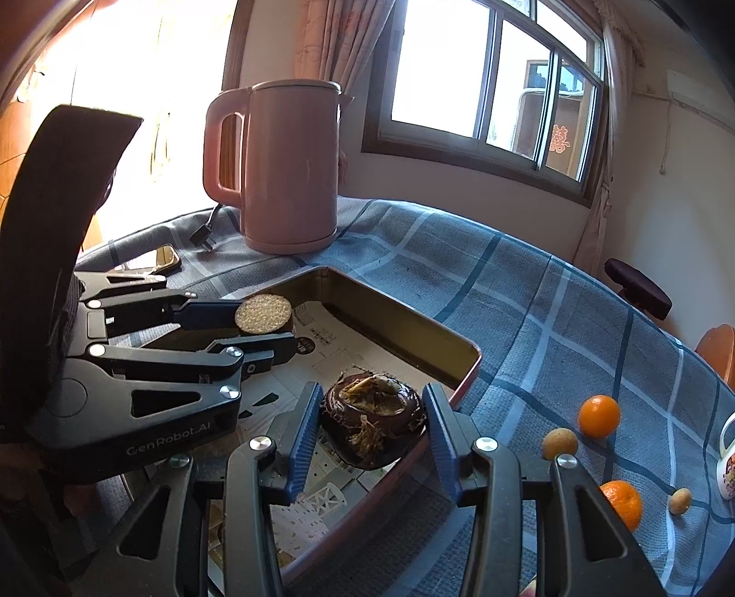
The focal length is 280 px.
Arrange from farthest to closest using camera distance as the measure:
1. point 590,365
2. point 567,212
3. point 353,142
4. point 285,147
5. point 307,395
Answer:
point 567,212, point 353,142, point 285,147, point 590,365, point 307,395

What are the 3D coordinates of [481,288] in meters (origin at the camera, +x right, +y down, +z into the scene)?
(0.122, -0.031, 0.294)

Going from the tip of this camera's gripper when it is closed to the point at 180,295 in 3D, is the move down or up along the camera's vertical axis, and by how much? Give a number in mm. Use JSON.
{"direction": "up", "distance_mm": 48}

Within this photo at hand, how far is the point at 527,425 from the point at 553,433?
2.5cm

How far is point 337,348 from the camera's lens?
21.8 centimetres

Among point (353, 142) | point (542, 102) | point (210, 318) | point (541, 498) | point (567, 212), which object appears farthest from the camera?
point (567, 212)

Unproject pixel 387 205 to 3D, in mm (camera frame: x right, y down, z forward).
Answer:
(25, -167, 403)

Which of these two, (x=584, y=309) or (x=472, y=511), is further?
(x=584, y=309)

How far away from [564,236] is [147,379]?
2248 millimetres

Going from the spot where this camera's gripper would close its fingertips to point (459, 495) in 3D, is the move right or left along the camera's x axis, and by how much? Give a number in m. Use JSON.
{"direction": "right", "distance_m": 0.022}

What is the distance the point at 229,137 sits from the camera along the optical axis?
0.759 meters

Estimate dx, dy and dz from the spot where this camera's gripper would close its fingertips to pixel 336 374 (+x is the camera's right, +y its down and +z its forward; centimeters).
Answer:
(-2.6, 0.5, 6.8)

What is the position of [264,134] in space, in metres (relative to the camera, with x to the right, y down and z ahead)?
(-0.127, -0.218, 0.269)

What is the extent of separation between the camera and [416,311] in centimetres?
19.0

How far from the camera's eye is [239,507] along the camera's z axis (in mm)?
49

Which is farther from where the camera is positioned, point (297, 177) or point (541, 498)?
point (297, 177)

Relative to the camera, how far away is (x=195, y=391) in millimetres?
80

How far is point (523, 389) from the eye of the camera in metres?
0.196

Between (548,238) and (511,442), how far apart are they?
1918mm

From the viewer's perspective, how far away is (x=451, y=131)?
3.490 ft

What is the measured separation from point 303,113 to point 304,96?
22 mm

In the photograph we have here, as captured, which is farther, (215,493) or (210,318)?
(210,318)

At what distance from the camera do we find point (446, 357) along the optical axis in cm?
18.7

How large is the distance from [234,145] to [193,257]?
2.488 feet

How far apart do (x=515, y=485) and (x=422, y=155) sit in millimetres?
1238

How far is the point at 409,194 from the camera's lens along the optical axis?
1137mm

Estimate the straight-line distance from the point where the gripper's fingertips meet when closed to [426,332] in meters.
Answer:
0.076
